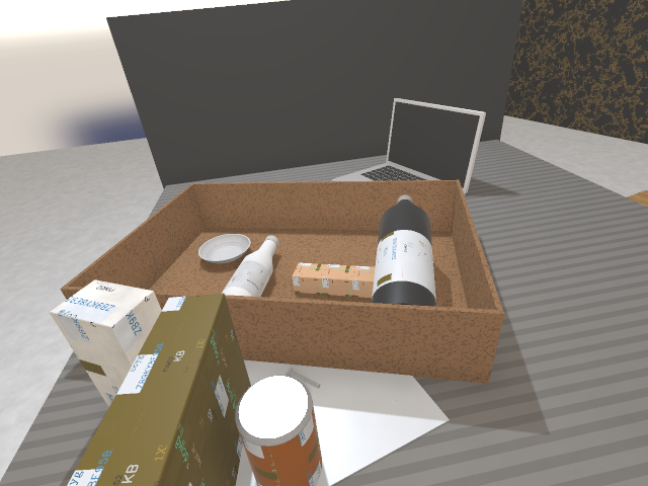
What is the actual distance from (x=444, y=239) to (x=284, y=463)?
1.866 ft

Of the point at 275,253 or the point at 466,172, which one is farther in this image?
the point at 466,172

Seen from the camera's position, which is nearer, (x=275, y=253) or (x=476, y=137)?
(x=275, y=253)

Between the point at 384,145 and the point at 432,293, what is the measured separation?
88.5 cm

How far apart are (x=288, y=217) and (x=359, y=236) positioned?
0.177 metres

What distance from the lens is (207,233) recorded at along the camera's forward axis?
2.920ft

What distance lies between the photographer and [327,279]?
0.631m

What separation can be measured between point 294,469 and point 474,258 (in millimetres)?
376

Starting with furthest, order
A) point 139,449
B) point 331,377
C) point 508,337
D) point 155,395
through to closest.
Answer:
point 508,337
point 331,377
point 155,395
point 139,449

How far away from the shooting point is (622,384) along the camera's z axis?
45.5 cm

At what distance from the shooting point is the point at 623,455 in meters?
0.385

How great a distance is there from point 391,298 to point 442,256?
0.984ft

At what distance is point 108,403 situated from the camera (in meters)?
0.483

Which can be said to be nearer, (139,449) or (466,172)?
(139,449)

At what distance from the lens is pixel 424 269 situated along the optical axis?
0.508m

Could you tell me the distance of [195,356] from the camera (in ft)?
1.074

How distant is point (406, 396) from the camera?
1.524 feet

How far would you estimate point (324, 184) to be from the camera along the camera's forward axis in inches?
31.36

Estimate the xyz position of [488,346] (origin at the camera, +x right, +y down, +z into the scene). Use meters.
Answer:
(0.199, 0.125, 0.440)

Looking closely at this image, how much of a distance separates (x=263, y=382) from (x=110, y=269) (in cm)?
39.9

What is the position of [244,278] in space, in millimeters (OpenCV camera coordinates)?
(-134, 60, 612)

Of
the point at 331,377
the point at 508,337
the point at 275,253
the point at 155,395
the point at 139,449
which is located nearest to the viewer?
the point at 139,449

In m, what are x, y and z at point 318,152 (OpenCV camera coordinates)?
(-0.019, -0.310, 1.244)
